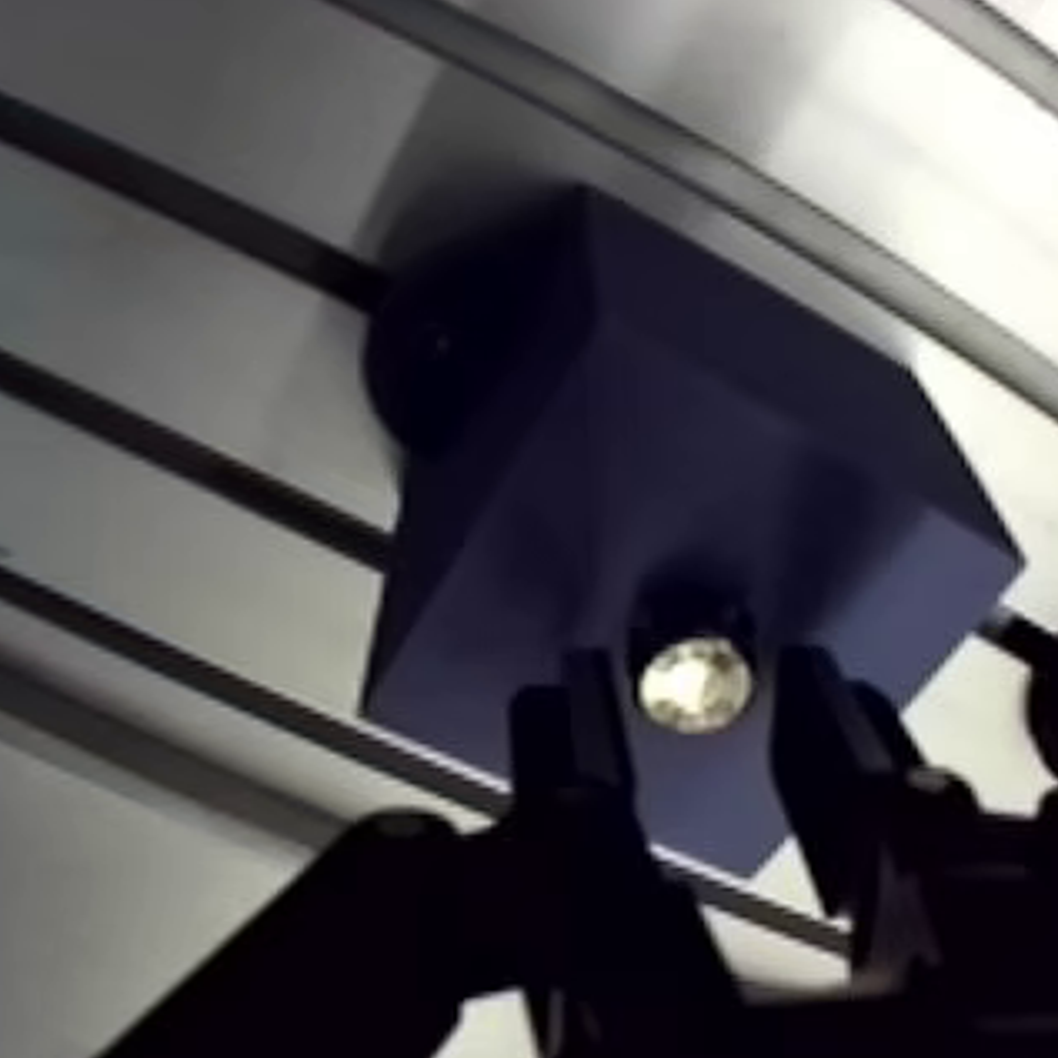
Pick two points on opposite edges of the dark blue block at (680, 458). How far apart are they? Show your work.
Physical size ≈ 9.2 cm
Edges: (406, 507), (932, 414)
Size in pixels = √((932 - 406)² + (507 - 414)²) = 534 px
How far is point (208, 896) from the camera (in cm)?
30.5
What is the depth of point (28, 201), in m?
0.23
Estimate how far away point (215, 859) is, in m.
0.30
